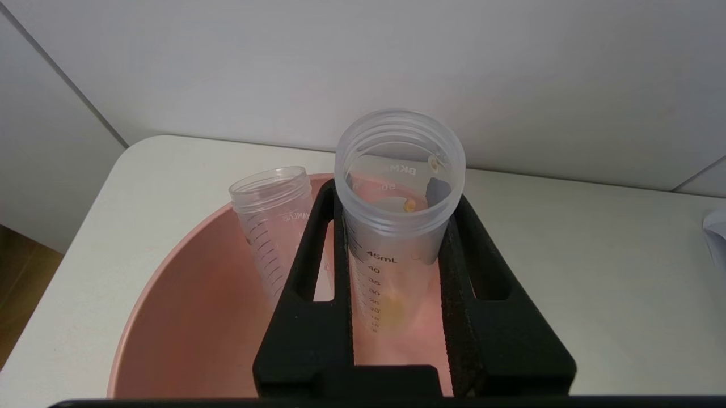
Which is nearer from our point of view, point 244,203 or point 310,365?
point 310,365

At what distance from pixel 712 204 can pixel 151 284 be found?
337 mm

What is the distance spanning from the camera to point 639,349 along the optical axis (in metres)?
0.201

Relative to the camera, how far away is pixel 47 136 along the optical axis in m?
0.290

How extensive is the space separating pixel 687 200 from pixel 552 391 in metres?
0.267

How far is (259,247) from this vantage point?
0.141 m

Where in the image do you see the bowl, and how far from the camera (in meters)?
(187,283), 0.151 meters

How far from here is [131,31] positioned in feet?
0.608

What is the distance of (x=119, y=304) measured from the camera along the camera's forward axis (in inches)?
8.17

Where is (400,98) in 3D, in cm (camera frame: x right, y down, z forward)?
(2.3, -5.8, 20.6)

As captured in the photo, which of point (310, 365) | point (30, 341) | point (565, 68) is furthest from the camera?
point (30, 341)

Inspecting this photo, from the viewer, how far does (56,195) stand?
0.415m

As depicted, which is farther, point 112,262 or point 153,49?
point 112,262

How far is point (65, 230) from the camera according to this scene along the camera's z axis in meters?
0.557

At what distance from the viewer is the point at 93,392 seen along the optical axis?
187 millimetres

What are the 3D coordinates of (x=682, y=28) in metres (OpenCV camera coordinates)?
(0.135, -0.072, 0.152)

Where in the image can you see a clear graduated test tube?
(397, 266)

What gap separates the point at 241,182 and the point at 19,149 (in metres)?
0.315

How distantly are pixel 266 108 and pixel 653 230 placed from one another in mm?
261
